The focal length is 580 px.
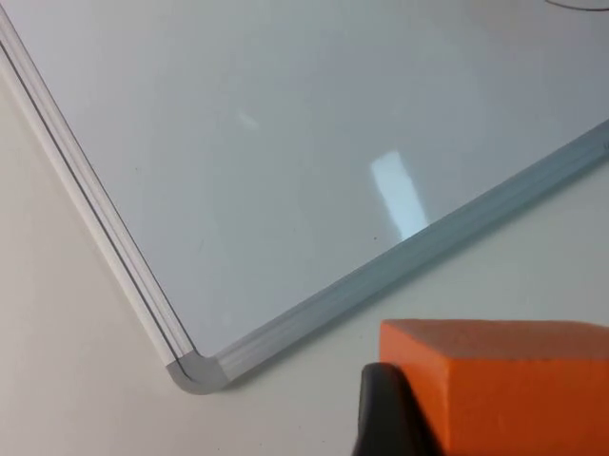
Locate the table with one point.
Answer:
[57, 381]

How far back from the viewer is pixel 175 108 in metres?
0.339

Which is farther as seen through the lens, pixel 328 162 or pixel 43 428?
pixel 328 162

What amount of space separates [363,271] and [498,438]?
0.246 metres

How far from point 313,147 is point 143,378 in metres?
0.161

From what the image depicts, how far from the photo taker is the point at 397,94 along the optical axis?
0.359 metres

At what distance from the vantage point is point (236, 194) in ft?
1.098

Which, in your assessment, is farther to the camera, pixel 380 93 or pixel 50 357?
pixel 380 93

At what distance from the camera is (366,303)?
336mm

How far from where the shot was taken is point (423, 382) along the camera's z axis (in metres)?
0.101

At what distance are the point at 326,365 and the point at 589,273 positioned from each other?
0.171m

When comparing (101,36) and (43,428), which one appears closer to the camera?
(43,428)

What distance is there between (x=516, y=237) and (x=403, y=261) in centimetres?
7.3

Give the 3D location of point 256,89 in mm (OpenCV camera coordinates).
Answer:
(-31, -89, 348)

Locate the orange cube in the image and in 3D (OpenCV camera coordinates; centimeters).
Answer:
(504, 381), at (3.0, 2.2, 9.0)

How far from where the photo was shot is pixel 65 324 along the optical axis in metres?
0.313

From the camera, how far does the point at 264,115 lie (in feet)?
1.134

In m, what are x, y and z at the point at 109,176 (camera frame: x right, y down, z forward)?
(-0.110, -0.035, 0.327)

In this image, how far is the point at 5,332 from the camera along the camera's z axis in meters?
0.308
